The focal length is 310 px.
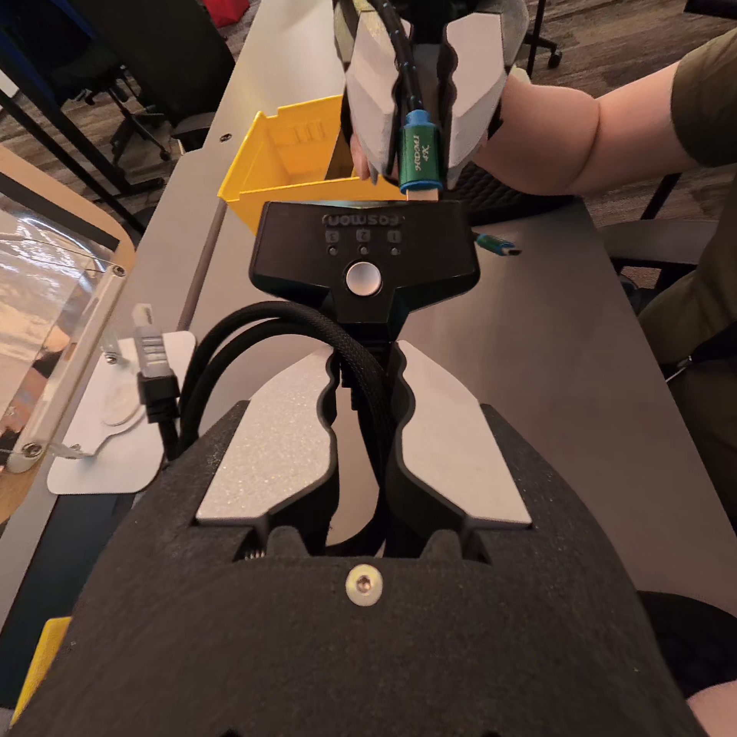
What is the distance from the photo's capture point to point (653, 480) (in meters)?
0.269

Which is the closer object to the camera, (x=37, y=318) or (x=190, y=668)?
(x=190, y=668)

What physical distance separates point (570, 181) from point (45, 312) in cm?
57.4

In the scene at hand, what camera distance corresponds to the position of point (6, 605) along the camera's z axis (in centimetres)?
34.0

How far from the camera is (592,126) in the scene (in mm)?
335

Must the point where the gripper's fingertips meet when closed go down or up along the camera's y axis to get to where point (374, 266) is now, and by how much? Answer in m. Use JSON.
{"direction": "up", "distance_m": 0.034}

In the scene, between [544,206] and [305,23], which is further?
[305,23]

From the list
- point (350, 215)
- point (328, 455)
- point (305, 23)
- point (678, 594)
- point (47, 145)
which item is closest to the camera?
point (328, 455)

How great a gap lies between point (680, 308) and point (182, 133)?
1365 mm

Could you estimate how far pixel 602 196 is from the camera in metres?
1.300

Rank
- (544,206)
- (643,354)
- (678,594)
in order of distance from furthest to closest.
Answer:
1. (544,206)
2. (643,354)
3. (678,594)

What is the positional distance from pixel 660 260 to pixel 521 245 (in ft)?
0.833

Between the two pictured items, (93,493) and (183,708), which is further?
(93,493)

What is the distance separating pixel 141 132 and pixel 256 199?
287.7cm

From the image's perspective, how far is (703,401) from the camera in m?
0.316

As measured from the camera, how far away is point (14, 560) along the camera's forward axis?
0.362m

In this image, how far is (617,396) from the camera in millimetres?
305

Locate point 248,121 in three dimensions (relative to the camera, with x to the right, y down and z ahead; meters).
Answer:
(-0.306, -0.634, 0.792)

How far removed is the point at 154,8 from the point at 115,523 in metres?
1.586

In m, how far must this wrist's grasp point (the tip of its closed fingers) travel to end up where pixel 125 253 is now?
0.375

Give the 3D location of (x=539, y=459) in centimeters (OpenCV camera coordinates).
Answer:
(4.3, 2.3, 7.7)

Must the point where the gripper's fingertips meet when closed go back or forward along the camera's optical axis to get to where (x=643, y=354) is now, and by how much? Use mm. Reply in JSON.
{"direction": "forward", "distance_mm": 172}

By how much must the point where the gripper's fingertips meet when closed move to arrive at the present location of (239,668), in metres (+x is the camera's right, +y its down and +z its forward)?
(-0.016, 0.048, -0.103)

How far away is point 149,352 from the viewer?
0.143 meters

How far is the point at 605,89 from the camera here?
62.04 inches

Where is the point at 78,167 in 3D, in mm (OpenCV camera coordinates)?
(-1423, -987, 1515)

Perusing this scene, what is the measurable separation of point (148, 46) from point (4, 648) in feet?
5.100
